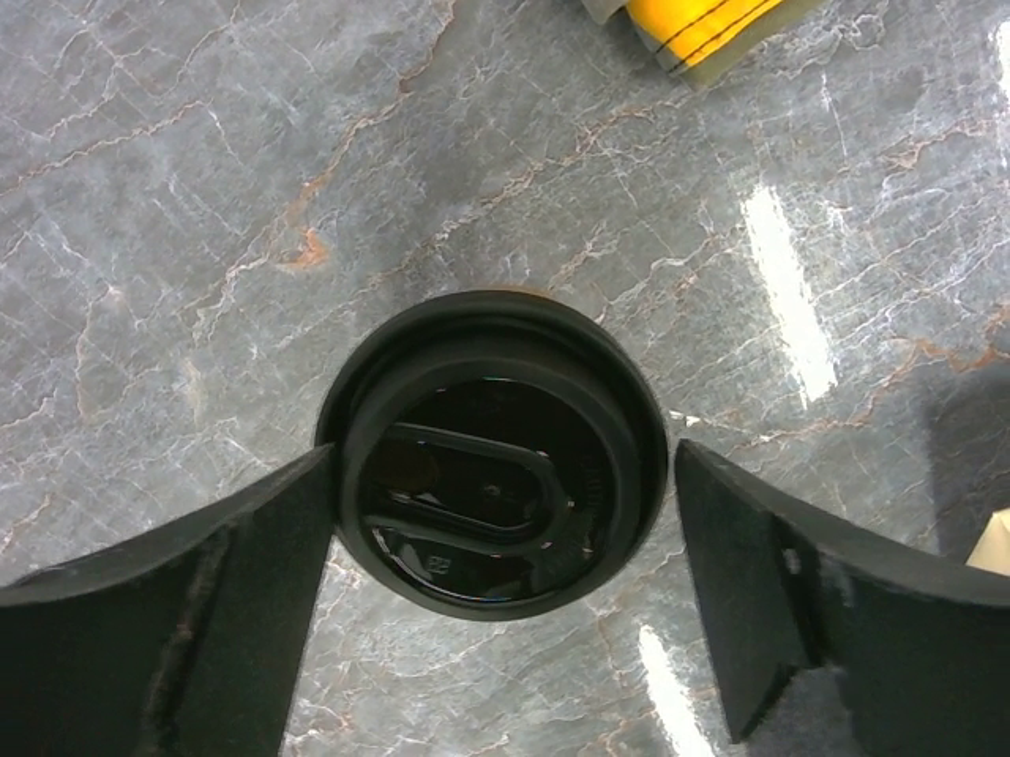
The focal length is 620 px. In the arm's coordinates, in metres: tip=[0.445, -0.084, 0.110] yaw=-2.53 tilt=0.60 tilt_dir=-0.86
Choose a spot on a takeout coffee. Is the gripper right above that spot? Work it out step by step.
Takeout coffee: at (490, 458)
Spot straight below the gripper: (507, 457)
Error right in the picture ≈ -0.003 m
Error up in the picture ≈ 0.005 m
Picture right, in the arm's axes = (cos(yaw), sin(yaw)) = (cos(-2.53), sin(-2.53)) = (-0.819, -0.574)
Picture up, in the arm's axes = (-sin(yaw), cos(yaw)) = (0.574, -0.819)
Move = error right × picture right + error up × picture up = -0.003 × (-0.819, -0.574) + 0.005 × (0.574, -0.819) = (0.005, -0.002) m
New position = tip + move = (0.445, -0.084) + (0.005, -0.002) = (0.450, -0.086) m
Distance to move = √(0.005² + (-0.002)²) = 0.005 m
Lined up (within 0.02 m)? 0.005 < 0.02, so yes
